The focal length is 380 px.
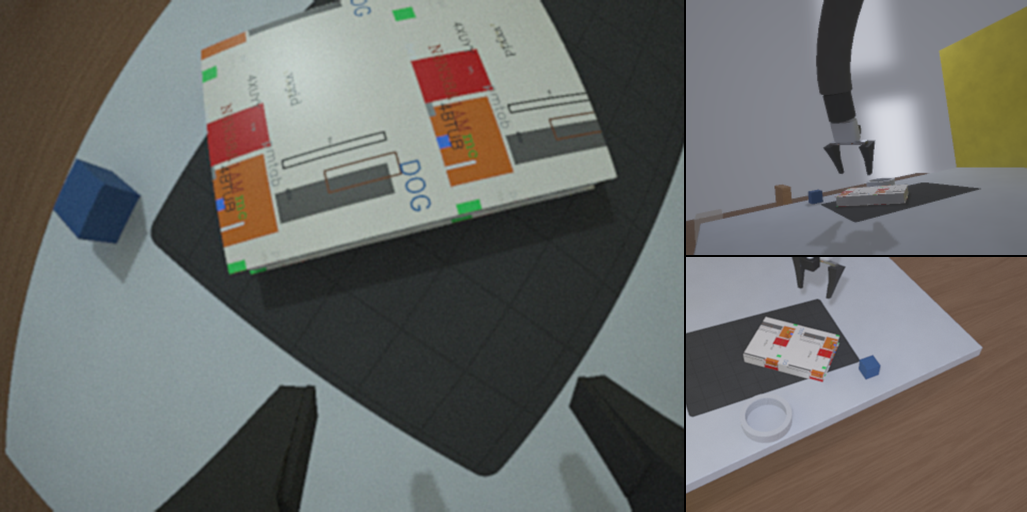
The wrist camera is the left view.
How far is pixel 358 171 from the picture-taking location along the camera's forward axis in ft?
0.486

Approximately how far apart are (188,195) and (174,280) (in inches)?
1.80

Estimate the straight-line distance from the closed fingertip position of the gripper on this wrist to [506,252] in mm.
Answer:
98

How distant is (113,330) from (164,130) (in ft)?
0.399

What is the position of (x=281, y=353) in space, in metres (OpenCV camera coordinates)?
(-0.029, 0.047, 0.175)

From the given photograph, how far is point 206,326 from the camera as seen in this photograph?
183 mm

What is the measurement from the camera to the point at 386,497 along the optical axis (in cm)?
16.2

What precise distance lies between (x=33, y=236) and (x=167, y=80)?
1438 mm

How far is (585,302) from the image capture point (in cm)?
15.0

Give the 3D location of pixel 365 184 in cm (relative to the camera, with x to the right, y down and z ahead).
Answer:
(0.9, -2.9, 14.7)

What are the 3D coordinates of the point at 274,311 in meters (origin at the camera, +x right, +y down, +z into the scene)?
(-0.032, 0.027, 0.176)

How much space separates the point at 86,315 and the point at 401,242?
19.7cm

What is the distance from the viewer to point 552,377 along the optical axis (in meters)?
0.151

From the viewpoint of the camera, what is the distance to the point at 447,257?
163mm

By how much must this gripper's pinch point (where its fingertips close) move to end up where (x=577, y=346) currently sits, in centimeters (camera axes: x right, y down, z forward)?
(8.5, 0.9, 6.8)

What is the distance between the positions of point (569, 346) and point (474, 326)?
1.95 inches

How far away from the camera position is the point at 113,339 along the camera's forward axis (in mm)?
194

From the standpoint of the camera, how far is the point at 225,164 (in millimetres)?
159

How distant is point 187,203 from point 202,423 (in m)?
0.118

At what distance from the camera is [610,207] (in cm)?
15.0
